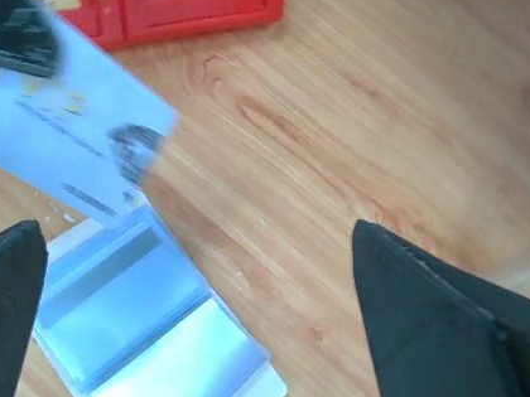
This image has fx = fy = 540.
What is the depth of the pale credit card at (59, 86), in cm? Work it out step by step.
True size ≈ 5.3 cm
Opposite edges: (12, 173), (86, 39)
Size in the image = √((86 - 12)² + (173 - 39)²) = 153 px
Distance from the camera = focal length · true size / size in the image = 540 · 5.3 / 153 = 18.7 cm
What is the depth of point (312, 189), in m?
0.388
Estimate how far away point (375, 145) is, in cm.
41.2
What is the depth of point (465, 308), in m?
0.086
